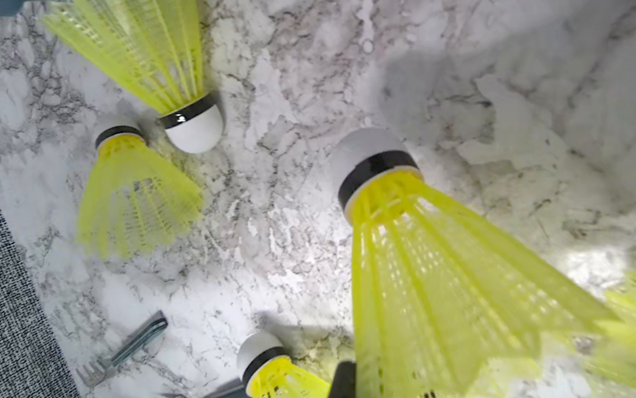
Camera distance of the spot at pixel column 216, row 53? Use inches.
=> 7.7 inches
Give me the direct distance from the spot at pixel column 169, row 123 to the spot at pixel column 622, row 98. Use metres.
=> 0.180 metres
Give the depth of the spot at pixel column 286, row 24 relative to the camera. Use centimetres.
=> 16.2 centimetres
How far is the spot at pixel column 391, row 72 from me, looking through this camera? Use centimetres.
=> 13.8 centimetres
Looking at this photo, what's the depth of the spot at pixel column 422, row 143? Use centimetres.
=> 13.9 centimetres
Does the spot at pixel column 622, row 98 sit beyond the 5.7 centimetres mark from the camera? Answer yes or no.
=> yes
